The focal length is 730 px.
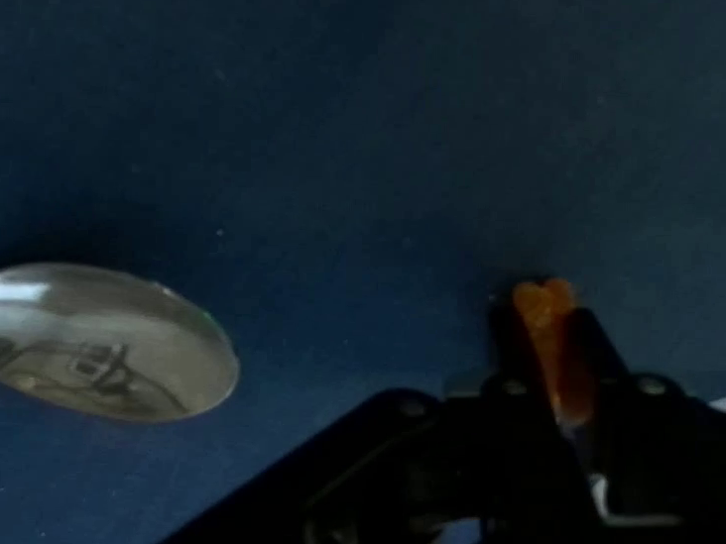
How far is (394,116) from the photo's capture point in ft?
0.455

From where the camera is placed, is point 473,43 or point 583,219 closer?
point 473,43

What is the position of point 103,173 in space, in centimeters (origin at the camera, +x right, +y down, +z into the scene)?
(-4.6, -1.8, 13.4)

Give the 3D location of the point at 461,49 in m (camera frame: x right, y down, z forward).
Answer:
(0.019, -0.042, 0.135)

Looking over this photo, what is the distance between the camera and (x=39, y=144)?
12.9 cm

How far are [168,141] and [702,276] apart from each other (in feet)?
0.424

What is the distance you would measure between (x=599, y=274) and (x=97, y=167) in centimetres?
11.0

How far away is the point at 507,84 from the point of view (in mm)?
140

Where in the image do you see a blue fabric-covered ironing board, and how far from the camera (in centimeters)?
(370, 119), 13.8 centimeters

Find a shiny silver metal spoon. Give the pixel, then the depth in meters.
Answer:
(102,344), 0.144 meters

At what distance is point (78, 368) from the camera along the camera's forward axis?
146mm

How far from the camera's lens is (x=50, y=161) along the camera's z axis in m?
0.131

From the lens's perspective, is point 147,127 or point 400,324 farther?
point 400,324

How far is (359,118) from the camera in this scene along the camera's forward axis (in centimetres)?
13.7

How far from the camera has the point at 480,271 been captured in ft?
0.529

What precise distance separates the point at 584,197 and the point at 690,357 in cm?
6.4

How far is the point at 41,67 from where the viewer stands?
123 mm

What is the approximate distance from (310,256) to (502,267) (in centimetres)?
4.4

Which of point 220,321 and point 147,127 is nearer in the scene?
point 147,127
